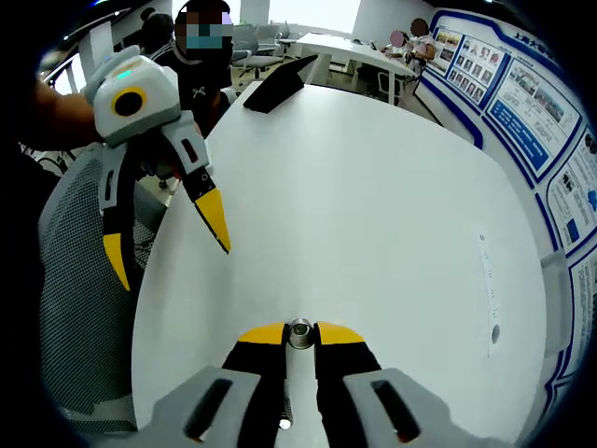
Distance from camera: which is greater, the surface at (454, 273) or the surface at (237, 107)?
The surface at (237, 107).
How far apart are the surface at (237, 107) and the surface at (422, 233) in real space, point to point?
472mm.
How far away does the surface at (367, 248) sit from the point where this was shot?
248mm.
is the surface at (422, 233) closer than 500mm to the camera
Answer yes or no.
Yes.
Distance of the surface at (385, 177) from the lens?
319mm.
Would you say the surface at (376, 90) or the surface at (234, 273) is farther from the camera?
The surface at (376, 90).
